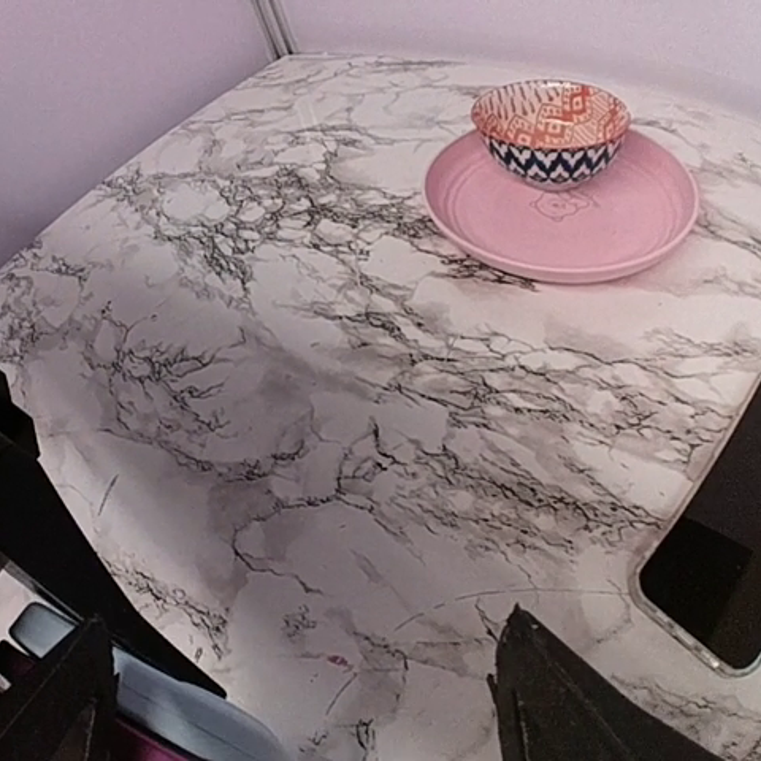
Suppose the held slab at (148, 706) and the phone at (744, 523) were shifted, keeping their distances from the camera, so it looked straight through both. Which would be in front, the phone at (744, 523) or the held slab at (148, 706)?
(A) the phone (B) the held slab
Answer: B
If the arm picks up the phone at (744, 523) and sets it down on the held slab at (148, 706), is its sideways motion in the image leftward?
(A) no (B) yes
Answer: B
